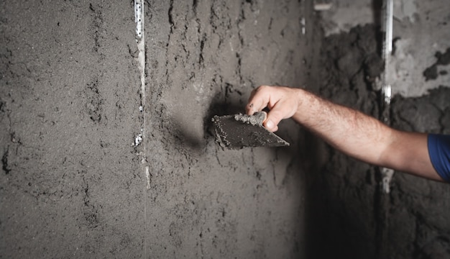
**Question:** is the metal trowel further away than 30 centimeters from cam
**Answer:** yes

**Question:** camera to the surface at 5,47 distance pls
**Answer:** It's about 56.5 centimeters away.

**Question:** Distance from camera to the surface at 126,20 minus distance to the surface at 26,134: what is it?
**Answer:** The surface at 126,20 sits 11.2 centimeters further back.

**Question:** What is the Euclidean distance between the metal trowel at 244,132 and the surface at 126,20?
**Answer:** Roughly 28.1 centimeters.

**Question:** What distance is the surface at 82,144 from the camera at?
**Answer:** I'd say 64.7 centimeters.

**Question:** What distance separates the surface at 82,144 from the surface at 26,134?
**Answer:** Somewhere around 8.6 centimeters.

